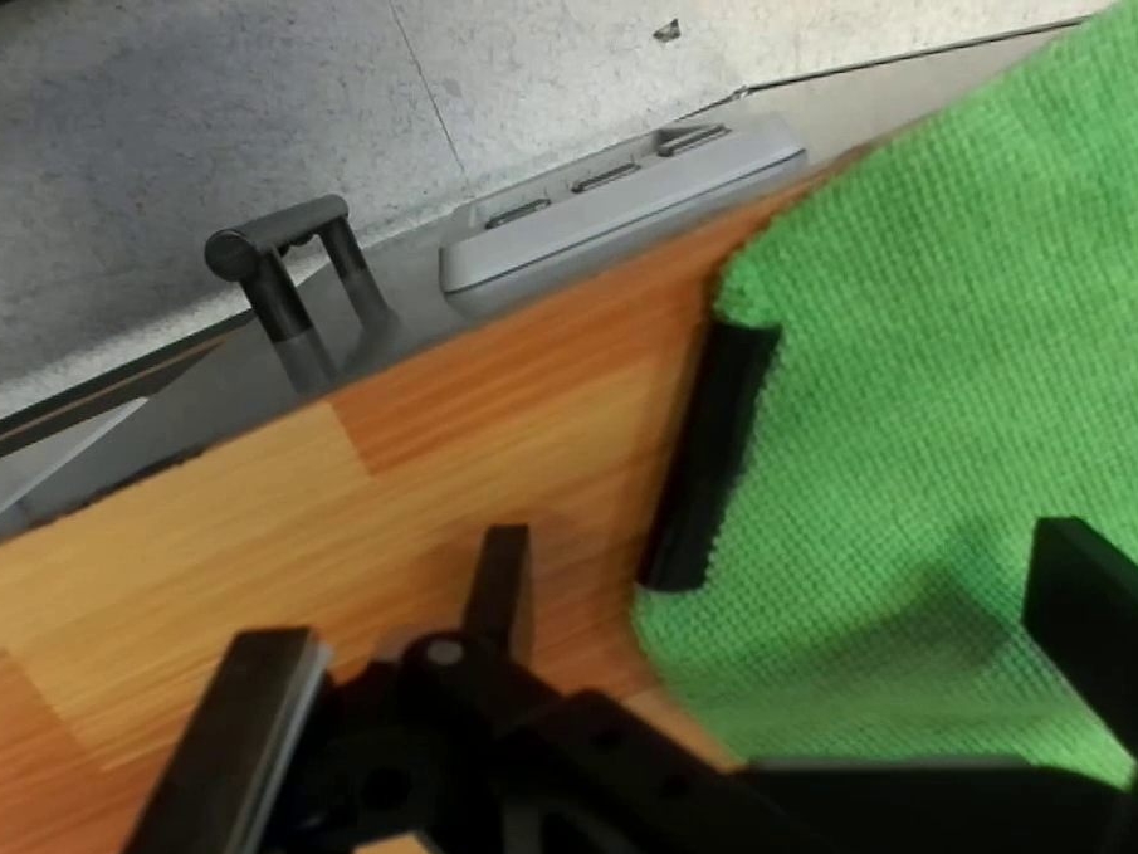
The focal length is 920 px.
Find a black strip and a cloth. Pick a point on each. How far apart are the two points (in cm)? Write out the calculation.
Black strip: pixel (706, 467), depth ≈ 16.7 cm
Cloth: pixel (957, 379), depth ≈ 16.3 cm
Offset in the image plane ≈ 4.7 cm
Depth offset = 16.7 - 16.3 = 0.4 cm
Distance = √(offset in the image plane² + depth offset²) = √(4.7² + 0.4²) = 4.7 cm
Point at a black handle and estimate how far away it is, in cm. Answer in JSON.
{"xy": [276, 277], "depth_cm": 31.3}
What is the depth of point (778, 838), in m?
0.074
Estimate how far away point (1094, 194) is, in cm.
14.9
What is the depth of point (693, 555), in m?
0.173
